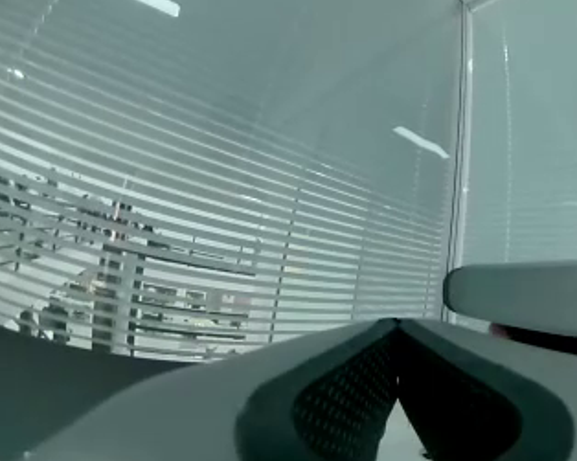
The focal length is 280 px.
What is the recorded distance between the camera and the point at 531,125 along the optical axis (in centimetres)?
52.1

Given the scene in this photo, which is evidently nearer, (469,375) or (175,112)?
(469,375)

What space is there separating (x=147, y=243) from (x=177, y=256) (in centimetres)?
4.9

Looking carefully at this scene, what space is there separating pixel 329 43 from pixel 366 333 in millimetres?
653

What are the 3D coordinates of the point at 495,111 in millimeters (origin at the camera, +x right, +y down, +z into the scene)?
(619, -371, 637)

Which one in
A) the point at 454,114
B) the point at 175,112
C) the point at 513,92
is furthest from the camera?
the point at 454,114

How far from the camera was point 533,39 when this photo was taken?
50.3 centimetres

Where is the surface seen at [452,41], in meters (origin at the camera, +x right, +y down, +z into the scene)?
(0.550, -0.698, 0.735)

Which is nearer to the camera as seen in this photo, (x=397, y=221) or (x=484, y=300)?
(x=484, y=300)

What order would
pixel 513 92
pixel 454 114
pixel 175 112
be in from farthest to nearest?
pixel 454 114 > pixel 513 92 > pixel 175 112

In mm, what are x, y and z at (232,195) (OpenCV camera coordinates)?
(-98, -59, 503)

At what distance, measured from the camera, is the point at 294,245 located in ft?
1.810

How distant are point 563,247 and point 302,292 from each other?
60.8 cm

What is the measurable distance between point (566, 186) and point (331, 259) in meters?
0.601

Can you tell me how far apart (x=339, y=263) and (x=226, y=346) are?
267 mm

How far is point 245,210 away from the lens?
20.14 inches

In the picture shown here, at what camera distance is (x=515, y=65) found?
56.8cm

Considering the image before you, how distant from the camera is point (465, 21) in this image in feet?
2.449

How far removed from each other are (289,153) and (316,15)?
1.127 feet

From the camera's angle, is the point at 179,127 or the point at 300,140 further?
the point at 300,140

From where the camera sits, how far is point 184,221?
472 millimetres

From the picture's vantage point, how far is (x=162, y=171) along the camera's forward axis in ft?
1.493

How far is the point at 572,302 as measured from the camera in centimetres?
6.4
